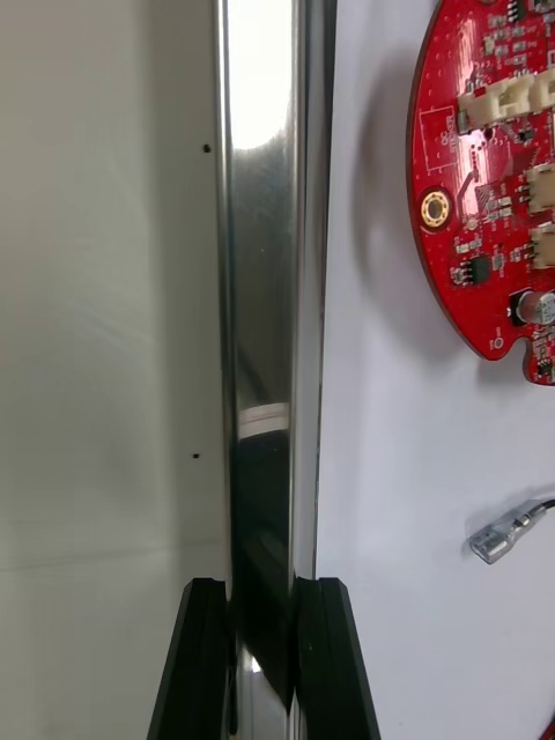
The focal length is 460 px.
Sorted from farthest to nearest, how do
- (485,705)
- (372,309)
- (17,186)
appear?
1. (485,705)
2. (372,309)
3. (17,186)

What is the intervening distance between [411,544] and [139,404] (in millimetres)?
82

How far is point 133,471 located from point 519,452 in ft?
0.326

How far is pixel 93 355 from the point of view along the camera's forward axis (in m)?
0.094

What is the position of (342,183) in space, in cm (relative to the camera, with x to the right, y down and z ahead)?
(1.5, -3.8, 9.3)

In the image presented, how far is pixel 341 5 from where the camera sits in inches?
3.32

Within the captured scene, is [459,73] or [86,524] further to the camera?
[86,524]

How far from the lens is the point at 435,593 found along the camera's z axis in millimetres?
131

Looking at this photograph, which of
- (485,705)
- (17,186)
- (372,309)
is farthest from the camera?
(485,705)

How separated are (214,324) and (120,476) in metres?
0.041

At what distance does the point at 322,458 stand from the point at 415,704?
0.097 m

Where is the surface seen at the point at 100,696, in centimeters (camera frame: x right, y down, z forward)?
(-4.5, 8.7, 12.0)

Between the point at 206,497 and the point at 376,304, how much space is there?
0.060m

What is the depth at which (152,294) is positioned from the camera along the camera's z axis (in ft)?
0.303

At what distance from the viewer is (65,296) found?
0.089 m

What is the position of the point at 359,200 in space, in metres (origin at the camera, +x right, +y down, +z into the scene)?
(0.019, -0.035, 0.095)

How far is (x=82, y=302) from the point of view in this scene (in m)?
0.090

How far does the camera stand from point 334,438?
110 mm

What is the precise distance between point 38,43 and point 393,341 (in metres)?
0.089

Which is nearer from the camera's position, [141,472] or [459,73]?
[459,73]

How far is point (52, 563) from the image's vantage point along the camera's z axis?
0.349ft

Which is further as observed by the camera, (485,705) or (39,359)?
(485,705)

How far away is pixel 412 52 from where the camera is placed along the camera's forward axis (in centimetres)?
9.0
